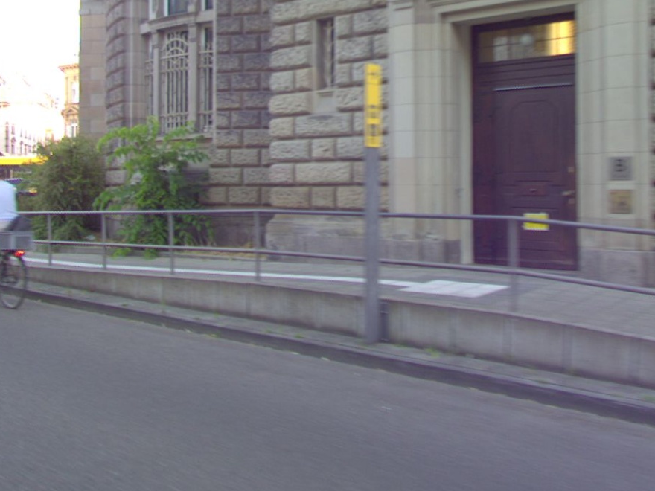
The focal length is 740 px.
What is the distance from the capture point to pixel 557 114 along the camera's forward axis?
9314 mm

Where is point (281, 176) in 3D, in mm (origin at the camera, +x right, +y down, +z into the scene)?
(-832, -1222, 13423)

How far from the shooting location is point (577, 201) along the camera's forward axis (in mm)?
9251

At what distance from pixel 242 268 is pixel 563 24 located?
538 centimetres

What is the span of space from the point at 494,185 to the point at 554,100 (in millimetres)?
1338

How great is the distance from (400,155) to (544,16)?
254 centimetres

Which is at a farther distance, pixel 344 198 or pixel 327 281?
pixel 344 198

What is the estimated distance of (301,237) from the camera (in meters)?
11.0

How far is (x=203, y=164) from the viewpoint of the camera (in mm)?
14174

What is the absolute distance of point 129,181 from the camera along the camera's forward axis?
43.8ft

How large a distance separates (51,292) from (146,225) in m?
3.43

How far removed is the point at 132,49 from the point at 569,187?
978cm

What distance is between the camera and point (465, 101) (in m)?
9.82

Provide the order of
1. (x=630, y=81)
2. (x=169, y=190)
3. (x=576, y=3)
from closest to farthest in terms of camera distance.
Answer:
(x=630, y=81)
(x=576, y=3)
(x=169, y=190)

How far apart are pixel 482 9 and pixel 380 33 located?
1.48 metres

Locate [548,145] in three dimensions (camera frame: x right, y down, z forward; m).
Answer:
(2.83, -1.25, 9.42)

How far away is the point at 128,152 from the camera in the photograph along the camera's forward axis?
43.1ft

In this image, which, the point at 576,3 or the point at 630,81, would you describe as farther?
the point at 576,3

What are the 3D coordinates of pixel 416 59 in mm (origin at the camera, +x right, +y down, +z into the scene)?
(1156, -2344, 9483)

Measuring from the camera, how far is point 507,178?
979 centimetres

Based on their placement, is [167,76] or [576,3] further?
[167,76]

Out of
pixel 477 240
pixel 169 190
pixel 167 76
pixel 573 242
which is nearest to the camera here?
pixel 573 242

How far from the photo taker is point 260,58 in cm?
1328
